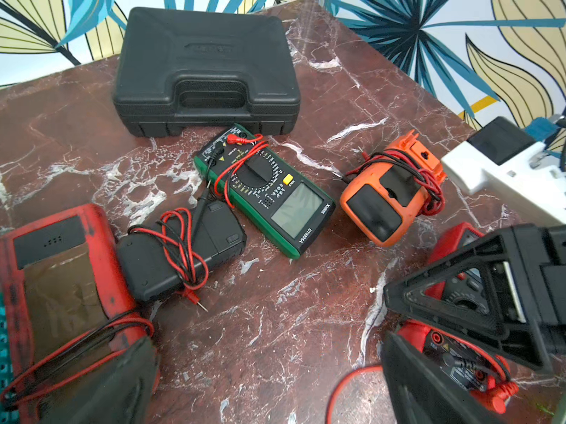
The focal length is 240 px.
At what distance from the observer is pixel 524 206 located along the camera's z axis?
16.7cm

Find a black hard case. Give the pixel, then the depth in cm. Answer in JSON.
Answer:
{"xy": [206, 66], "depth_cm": 30.3}

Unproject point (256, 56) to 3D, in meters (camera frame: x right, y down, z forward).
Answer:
(-0.038, -0.203, 0.328)

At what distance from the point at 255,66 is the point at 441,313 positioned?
32.5 cm

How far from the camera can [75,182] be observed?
0.907 ft

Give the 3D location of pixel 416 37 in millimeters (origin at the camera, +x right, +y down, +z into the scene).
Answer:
(262, -322, 483)

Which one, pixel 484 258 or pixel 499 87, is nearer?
pixel 484 258

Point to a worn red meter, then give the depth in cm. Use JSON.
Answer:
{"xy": [58, 275], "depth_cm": 20.0}

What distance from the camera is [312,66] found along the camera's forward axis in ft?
1.46

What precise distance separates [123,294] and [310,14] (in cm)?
60.5

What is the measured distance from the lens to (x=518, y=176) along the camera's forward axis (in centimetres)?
16.8

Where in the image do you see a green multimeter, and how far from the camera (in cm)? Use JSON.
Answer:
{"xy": [268, 195], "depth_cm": 27.8}

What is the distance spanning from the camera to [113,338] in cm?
18.7

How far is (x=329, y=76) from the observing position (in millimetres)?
441

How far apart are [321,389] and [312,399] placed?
11 millimetres

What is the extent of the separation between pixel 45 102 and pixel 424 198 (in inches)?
20.62

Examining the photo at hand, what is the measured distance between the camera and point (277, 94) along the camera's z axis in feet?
1.00

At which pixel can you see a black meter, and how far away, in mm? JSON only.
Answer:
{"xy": [148, 267], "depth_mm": 215}

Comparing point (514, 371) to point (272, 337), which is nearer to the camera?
point (272, 337)

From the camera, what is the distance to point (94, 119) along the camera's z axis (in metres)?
0.32
